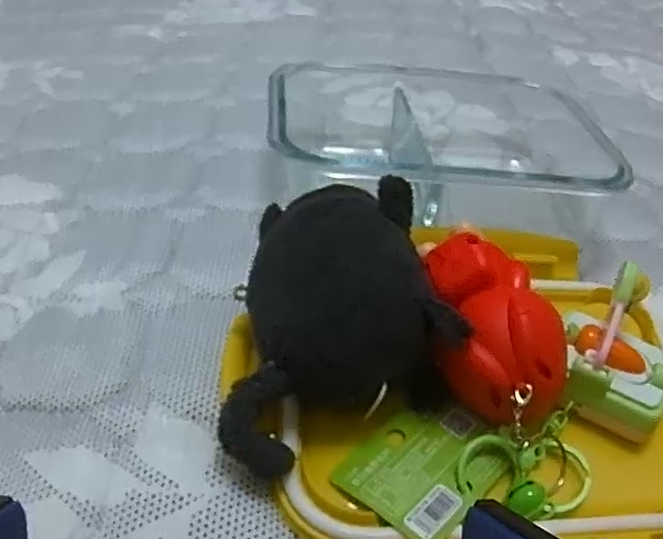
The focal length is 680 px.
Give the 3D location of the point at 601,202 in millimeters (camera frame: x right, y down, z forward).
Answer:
(173, -45, 414)

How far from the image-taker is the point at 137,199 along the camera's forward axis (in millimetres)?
380

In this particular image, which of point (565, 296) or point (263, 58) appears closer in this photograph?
point (565, 296)

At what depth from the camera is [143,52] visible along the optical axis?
0.557m

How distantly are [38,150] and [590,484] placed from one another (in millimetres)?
380

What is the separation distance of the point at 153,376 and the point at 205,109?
25.1 centimetres

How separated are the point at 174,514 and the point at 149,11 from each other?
55.7 cm

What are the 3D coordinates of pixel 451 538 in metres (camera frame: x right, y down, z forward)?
(0.044, 0.093, 0.225)

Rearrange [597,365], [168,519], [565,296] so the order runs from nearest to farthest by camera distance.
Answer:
1. [168,519]
2. [597,365]
3. [565,296]

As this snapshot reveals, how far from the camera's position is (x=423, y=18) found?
2.181 ft

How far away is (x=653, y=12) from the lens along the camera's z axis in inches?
31.80

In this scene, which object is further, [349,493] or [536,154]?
[536,154]

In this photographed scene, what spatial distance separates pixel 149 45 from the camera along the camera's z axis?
1.874 ft

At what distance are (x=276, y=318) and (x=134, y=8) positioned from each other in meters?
0.532

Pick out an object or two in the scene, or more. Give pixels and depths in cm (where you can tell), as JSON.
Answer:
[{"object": "yellow lid", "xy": [652, 467], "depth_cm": 25.6}, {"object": "black plush", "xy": [332, 302], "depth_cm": 24.0}, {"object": "green toy", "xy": [620, 389], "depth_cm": 25.7}, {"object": "red toy", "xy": [497, 339], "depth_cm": 24.5}, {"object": "clear glass box", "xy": [451, 137]}]

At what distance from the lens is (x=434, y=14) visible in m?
0.677

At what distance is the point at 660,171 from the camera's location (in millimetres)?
462

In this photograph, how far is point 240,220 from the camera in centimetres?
37.0
